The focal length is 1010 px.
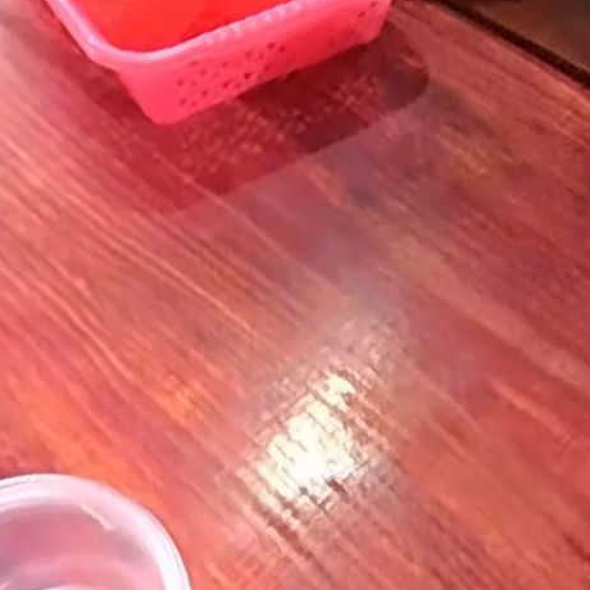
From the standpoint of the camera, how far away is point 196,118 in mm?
618

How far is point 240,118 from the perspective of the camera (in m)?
0.620

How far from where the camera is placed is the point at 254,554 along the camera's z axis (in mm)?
462

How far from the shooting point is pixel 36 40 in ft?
2.187

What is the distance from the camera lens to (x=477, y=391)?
504 millimetres

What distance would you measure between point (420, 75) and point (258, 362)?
0.228 m

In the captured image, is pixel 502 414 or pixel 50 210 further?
pixel 50 210

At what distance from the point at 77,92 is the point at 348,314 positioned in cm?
23.4

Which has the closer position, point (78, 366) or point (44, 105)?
point (78, 366)

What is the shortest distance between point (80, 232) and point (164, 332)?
0.084 m

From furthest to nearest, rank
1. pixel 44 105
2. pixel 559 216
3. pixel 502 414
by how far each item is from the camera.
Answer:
1. pixel 44 105
2. pixel 559 216
3. pixel 502 414

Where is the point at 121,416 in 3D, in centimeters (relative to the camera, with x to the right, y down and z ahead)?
(-8.1, 5.7, 50.7)

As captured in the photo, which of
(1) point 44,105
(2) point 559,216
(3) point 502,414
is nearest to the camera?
(3) point 502,414

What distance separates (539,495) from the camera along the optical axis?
0.469m

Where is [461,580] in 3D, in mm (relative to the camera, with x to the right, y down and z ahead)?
(72, 123, 447)

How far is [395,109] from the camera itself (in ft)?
2.029

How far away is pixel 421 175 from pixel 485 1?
0.169 metres

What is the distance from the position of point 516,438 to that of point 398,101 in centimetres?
23.6

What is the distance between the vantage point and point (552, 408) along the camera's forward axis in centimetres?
49.5

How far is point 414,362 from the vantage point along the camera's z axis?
51.5 centimetres

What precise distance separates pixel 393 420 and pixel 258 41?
9.18 inches

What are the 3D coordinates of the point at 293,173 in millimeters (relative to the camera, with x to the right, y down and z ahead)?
(-1, -71, 592)
